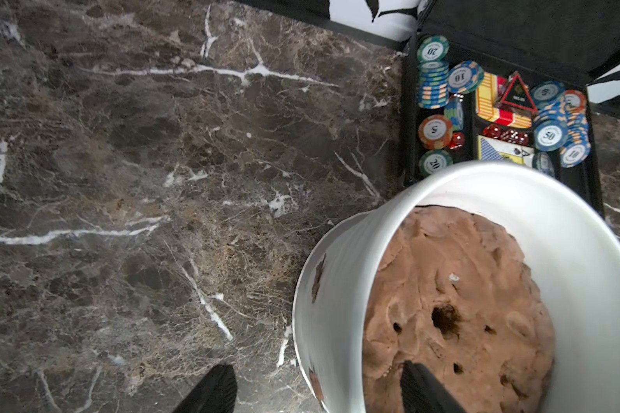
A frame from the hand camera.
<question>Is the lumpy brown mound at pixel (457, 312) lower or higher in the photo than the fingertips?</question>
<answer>higher</answer>
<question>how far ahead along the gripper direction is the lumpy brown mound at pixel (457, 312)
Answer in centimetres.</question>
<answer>8.0</answer>
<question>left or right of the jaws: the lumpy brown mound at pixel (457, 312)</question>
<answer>right</answer>
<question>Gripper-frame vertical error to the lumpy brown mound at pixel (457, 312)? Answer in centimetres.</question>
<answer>down by 5.0</answer>
